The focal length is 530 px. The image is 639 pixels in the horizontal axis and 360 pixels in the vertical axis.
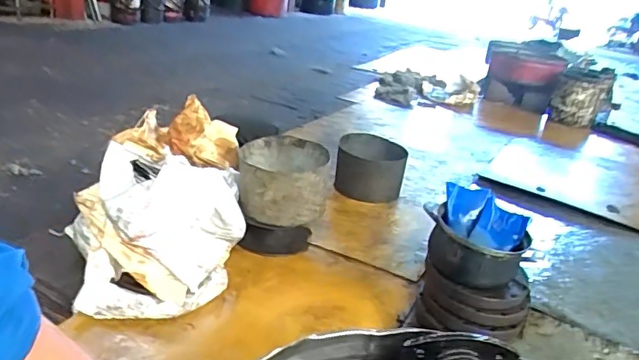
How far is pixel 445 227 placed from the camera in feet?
4.06

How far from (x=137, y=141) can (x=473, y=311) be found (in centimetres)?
106.3

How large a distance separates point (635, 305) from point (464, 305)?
67.2 centimetres

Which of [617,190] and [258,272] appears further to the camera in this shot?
[617,190]

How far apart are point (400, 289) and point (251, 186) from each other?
1.759ft

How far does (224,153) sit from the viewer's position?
173.0cm

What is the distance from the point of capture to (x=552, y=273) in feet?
5.40

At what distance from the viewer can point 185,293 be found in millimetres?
1388

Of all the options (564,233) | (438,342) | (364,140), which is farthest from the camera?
(364,140)

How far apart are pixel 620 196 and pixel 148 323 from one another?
208.5cm

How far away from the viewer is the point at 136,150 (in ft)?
5.13

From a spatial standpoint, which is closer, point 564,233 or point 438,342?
point 438,342

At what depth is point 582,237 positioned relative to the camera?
194.4cm

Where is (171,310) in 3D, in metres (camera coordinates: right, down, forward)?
(-0.380, 0.336, 1.355)

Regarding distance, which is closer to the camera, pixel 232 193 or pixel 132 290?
pixel 132 290

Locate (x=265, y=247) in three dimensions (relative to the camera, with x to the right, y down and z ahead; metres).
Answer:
(-0.178, 0.223, 1.735)

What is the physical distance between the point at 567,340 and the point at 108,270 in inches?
46.89

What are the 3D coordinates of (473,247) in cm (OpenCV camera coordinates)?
(35.6, 15.6, 121.4)

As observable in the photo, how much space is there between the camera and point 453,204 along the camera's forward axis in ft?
4.44

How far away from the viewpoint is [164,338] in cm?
130.9

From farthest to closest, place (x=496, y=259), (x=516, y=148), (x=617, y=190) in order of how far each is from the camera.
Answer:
(x=516, y=148) → (x=617, y=190) → (x=496, y=259)

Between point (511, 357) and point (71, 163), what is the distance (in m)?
1.83

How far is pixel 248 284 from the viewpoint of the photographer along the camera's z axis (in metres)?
1.52
